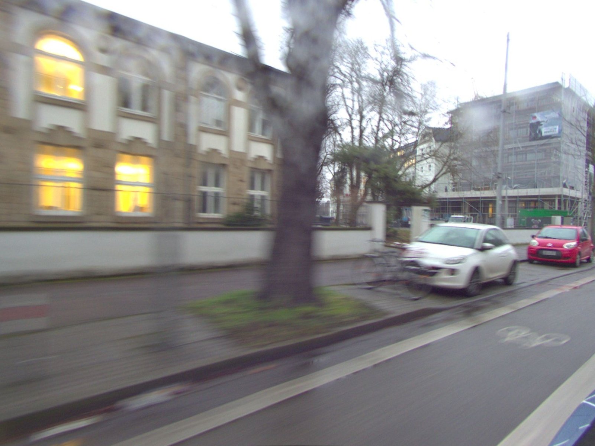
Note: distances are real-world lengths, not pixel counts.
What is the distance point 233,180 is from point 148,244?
852 centimetres

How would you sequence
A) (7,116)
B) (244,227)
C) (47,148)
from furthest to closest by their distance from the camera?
(47,148) → (7,116) → (244,227)

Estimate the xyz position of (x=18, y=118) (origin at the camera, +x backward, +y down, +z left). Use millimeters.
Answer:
(-11359, -3095, 8621)

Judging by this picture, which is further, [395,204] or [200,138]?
[395,204]

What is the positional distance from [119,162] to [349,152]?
12.8m

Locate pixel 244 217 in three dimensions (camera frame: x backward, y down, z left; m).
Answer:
(-9.68, -0.15, 1.41)

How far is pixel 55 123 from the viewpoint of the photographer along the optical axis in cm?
1200

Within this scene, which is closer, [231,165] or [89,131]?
[89,131]

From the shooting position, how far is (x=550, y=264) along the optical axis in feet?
43.9

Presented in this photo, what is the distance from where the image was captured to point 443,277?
24.6 feet

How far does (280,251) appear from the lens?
5.35 meters

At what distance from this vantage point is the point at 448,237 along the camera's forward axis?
9768mm

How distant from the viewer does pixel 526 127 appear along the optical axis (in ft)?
179

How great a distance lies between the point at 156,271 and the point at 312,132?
498 centimetres

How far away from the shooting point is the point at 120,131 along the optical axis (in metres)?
13.3

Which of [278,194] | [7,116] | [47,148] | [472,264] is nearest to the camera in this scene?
[278,194]

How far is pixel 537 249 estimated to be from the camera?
13.9 meters

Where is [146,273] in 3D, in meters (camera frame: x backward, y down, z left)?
(-7.95, 1.04, 3.25)

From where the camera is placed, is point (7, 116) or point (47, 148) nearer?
point (7, 116)

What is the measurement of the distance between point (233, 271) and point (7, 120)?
8.60m

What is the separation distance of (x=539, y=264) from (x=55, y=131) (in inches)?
673

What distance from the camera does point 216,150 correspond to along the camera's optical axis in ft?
51.1

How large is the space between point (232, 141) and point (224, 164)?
1.02 meters
